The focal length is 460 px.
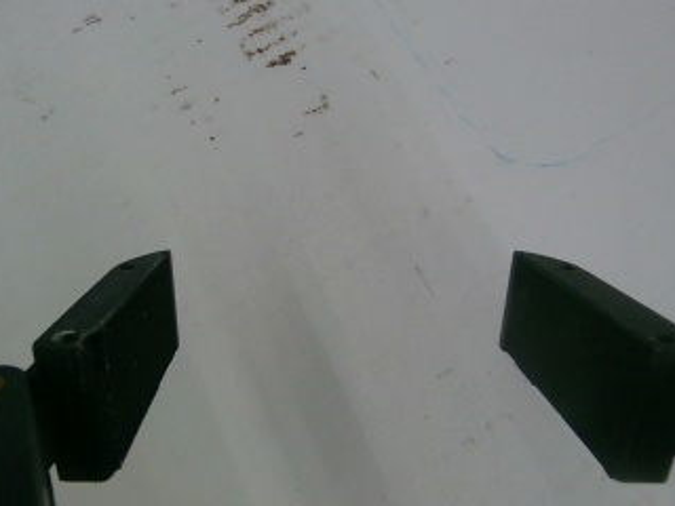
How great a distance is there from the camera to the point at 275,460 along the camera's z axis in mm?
176

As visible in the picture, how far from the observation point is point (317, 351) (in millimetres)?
190

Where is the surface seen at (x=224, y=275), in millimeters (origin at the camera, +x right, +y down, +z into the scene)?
(-49, 10, 196)

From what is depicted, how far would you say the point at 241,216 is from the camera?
20.4 cm

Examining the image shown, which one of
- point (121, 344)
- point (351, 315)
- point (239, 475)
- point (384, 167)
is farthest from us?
point (384, 167)

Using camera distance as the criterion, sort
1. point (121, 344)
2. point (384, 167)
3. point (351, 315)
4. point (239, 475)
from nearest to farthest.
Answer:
point (121, 344) → point (239, 475) → point (351, 315) → point (384, 167)

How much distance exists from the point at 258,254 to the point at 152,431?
8.4 centimetres

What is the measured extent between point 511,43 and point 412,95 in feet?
0.21

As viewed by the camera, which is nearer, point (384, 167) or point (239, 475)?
point (239, 475)

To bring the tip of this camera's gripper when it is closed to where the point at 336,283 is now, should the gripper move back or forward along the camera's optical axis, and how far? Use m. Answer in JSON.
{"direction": "forward", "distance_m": 0.086}

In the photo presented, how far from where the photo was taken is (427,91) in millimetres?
232

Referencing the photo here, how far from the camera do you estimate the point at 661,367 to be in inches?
2.80

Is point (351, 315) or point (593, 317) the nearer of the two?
point (593, 317)

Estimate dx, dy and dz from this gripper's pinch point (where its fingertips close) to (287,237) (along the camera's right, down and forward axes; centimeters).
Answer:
(-2.1, -1.3, 9.1)

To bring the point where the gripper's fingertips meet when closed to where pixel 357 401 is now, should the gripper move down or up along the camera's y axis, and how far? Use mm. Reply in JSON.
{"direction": "down", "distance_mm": 53}

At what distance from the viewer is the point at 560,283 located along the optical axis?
0.09 m

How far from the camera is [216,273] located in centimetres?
19.6

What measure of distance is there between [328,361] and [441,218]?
8.2 cm

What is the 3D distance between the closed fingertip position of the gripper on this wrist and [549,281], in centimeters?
4.7

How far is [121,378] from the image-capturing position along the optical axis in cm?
7.2

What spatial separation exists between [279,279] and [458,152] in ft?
0.34

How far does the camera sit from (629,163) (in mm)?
230

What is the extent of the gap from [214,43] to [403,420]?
202 millimetres

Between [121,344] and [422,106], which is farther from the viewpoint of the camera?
[422,106]

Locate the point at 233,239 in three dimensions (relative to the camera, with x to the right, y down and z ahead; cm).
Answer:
(-4.7, -0.6, 20.1)

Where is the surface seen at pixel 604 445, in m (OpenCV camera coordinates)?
(0.044, 0.032, 0.080)

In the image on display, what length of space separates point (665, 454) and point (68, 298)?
0.20 meters
